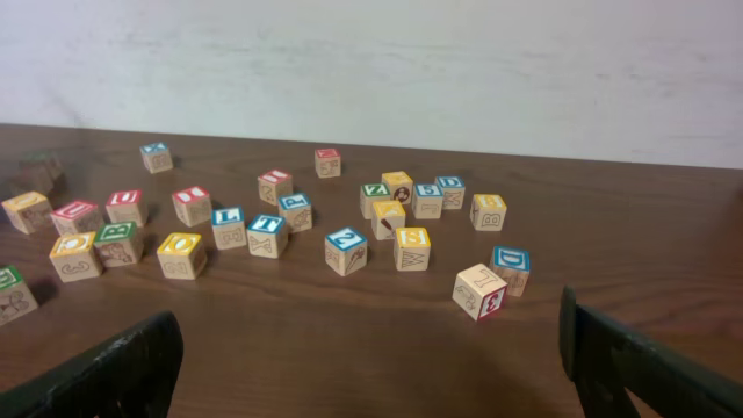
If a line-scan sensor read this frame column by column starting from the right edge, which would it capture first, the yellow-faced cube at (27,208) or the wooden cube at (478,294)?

the wooden cube

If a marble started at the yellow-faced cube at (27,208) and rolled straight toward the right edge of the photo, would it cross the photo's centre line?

yes

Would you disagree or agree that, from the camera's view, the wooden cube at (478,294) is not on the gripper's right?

disagree

